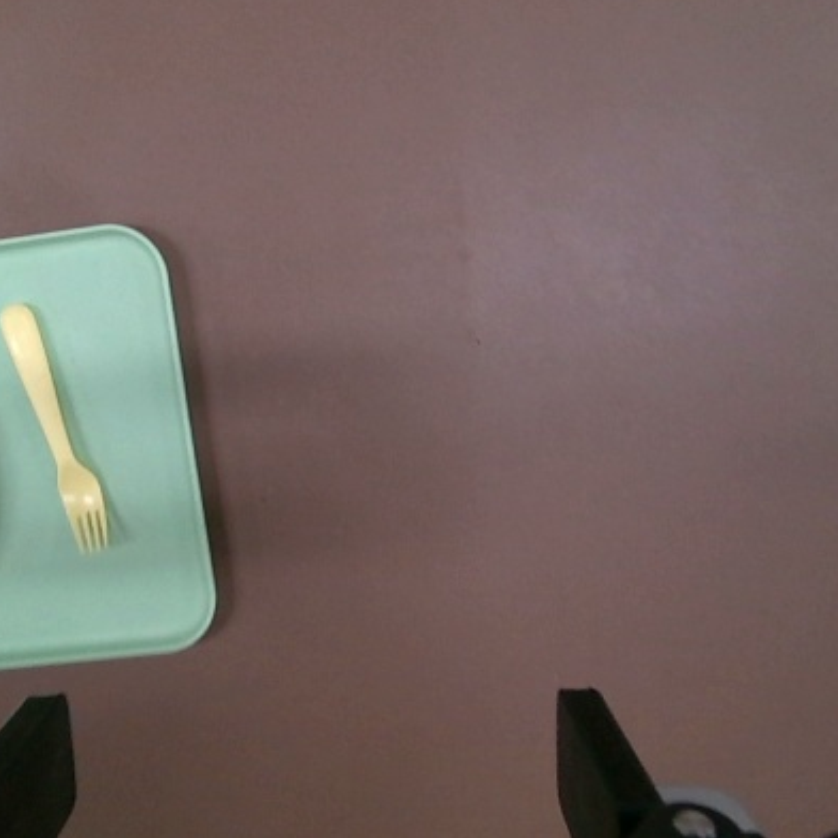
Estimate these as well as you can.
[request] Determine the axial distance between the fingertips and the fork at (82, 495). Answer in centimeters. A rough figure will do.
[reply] Looks like 35 cm.
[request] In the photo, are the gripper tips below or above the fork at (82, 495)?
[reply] In the photo, the gripper tips are below the fork at (82, 495).
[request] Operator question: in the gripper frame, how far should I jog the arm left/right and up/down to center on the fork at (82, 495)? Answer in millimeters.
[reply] Aligning the claw with the fork at (82, 495) in gripper coordinates takes 165 mm to the left and 39 mm down.
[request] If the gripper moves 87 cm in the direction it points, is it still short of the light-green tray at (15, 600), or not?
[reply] no
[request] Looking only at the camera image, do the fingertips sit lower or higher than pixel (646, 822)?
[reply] The fingertips are higher in the camera image.
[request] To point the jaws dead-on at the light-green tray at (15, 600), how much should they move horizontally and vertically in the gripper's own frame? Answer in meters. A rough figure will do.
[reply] Move the gripper 0.21 m to the left and 0.11 m down.
